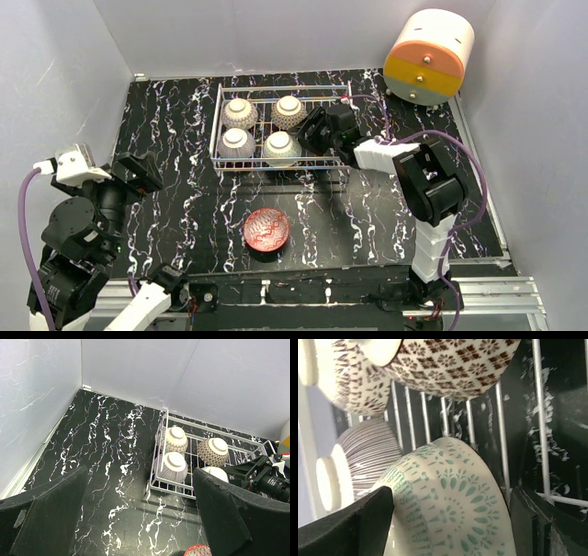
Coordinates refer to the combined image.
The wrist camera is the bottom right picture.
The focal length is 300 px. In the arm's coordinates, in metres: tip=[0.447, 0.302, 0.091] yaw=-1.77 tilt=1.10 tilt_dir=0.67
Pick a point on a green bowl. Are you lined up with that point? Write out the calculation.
Green bowl: pixel (453, 532)
Going straight down, the gripper lands at: (452, 492)
Gap right in the image ≈ 0.012 m
Gap up in the image ≈ -0.014 m
Image right, in the arm's axes = (cos(yaw), sin(yaw)) = (cos(-1.77), sin(-1.77)) = (-0.198, -0.980)
Image up, in the arm's axes = (-sin(yaw), cos(yaw)) = (0.980, -0.198)
Move = gap right × image right + gap up × image up = 0.012 × (-0.198, -0.980) + (-0.014) × (0.980, -0.198) = (-0.016, -0.009) m
Goal = tip + move = (0.447, 0.302) + (-0.016, -0.009) = (0.431, 0.293) m
Distance to move = √((-0.016)² + (-0.009)²) = 0.018 m
Lined up (within 0.02 m)? 0.018 < 0.02, so yes
